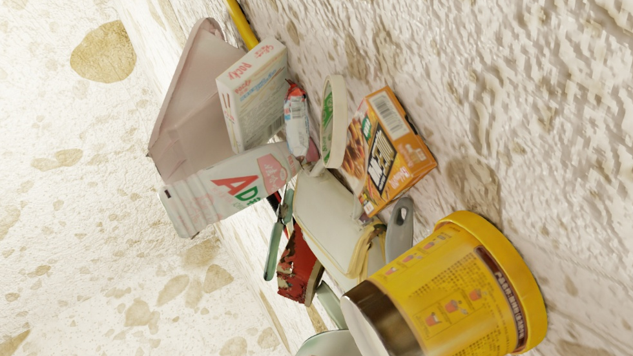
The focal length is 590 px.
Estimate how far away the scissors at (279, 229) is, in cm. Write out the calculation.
Edges: (292, 188), (266, 280)
Actual span across the line of sight ≈ 15.1 cm
Apparent span = √((292 − 266)² + (280 − 188)²) = 96 px
Distance from the camera = focal length × actual span / apparent span = 590 × 15.1 / 96 = 92.8 cm
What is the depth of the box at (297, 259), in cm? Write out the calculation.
Edges: (302, 233), (277, 293)
Actual span across the line of sight ≈ 10.1 cm
Apparent span = √((302 − 277)² + (293 − 233)²) = 65 px
Distance from the camera = focal length × actual span / apparent span = 590 × 10.1 / 65 = 91.7 cm
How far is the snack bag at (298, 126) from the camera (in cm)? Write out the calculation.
Edges: (293, 82), (299, 161)
Actual span across the line of sight ≈ 9.2 cm
Apparent span = √((299 − 293)² + (161 − 82)²) = 79 px
Distance from the camera = focal length × actual span / apparent span = 590 × 9.2 / 79 = 68.7 cm
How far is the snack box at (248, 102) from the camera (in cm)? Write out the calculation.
Edges: (257, 44), (257, 146)
Actual span across the line of sight ≈ 12.3 cm
Apparent span = 146 − 44 = 102 px
Distance from the camera = focal length × actual span / apparent span = 590 × 12.3 / 102 = 71.1 cm
